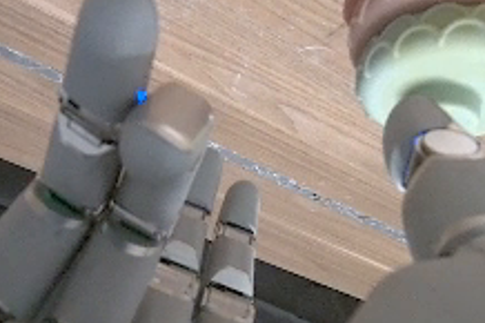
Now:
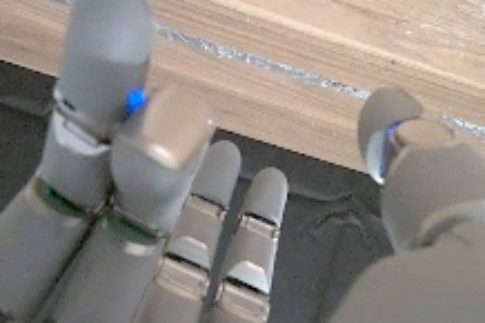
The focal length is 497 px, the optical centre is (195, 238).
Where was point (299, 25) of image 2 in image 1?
out of view
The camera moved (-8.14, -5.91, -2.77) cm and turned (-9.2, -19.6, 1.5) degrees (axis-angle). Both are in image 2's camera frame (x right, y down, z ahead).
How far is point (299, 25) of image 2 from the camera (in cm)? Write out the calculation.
In image 1: out of view, so can't triangulate
Depth by eye ≈ 32.4 cm
